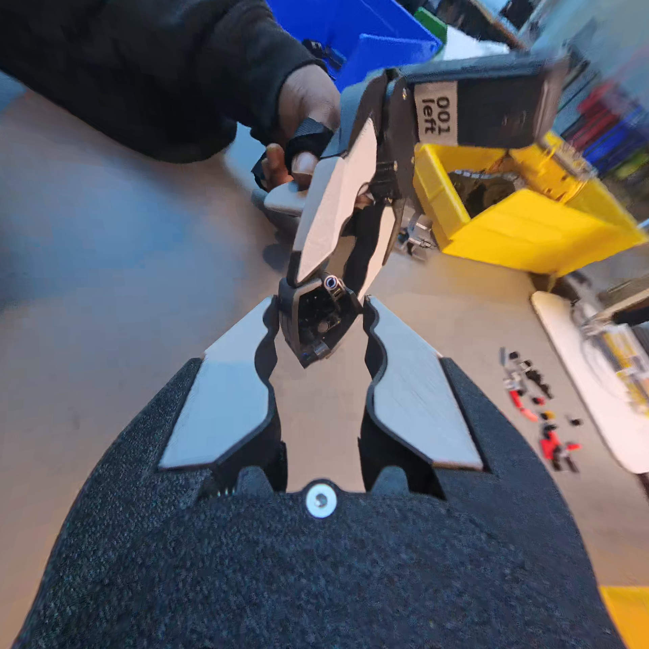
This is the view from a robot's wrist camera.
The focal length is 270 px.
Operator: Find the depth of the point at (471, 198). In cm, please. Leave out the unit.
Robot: 39
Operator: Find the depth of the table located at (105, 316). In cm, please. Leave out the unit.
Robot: 16
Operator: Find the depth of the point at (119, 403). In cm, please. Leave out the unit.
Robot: 14
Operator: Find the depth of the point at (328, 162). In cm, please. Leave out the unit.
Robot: 13
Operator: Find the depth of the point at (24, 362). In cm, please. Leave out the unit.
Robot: 14
